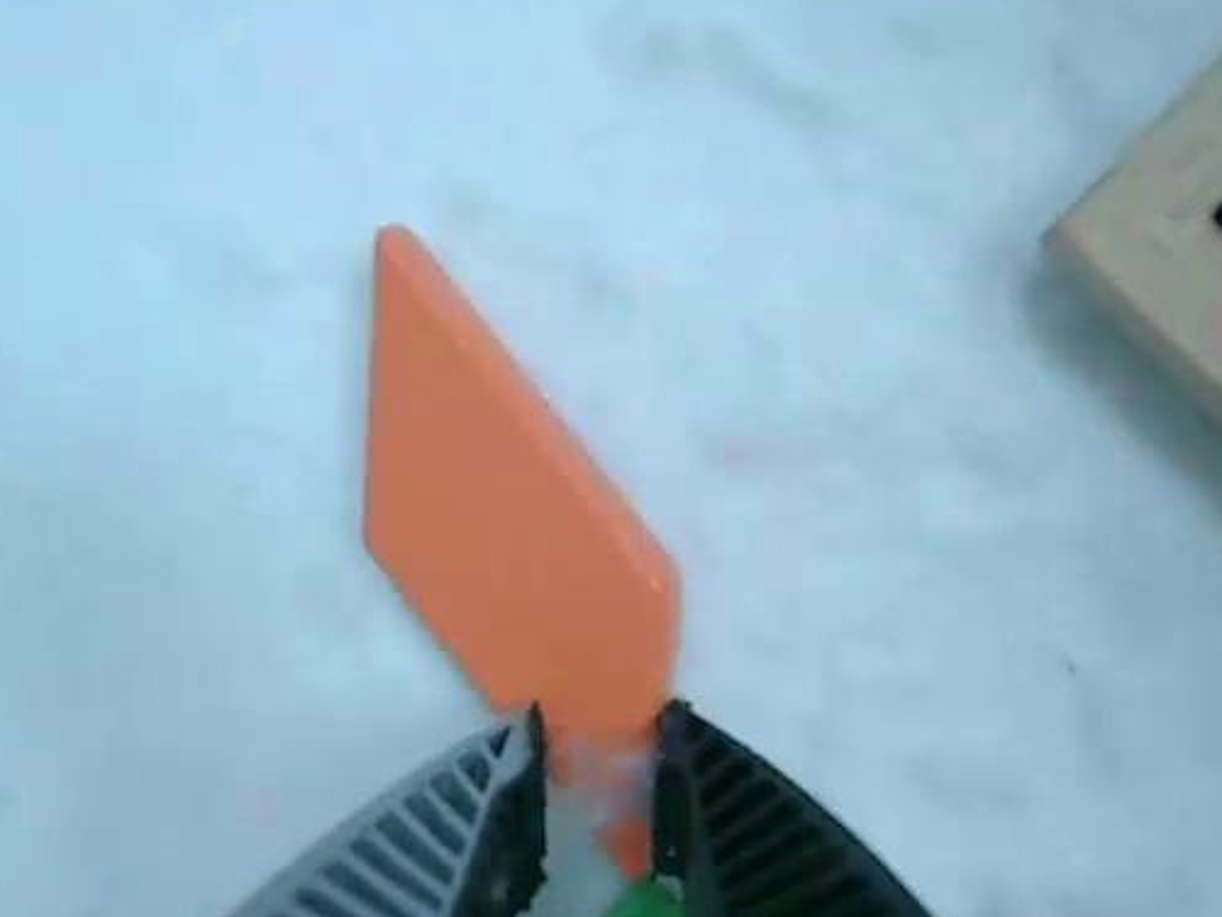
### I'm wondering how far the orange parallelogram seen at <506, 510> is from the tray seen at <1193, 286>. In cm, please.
7.0cm

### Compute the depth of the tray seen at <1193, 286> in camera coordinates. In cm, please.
10.2cm

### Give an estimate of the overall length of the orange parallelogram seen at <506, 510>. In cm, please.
4.9cm

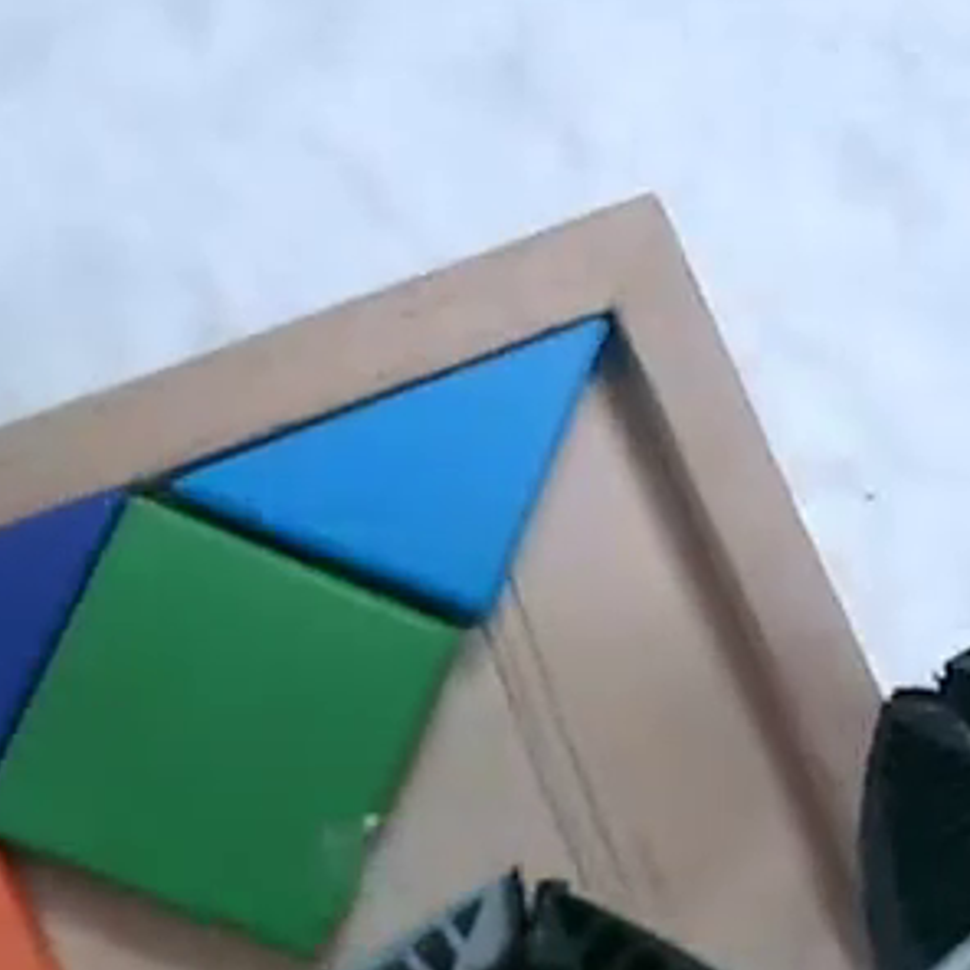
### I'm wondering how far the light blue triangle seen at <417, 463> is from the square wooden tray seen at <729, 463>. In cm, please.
3.6cm

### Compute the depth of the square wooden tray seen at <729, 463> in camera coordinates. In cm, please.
17.1cm

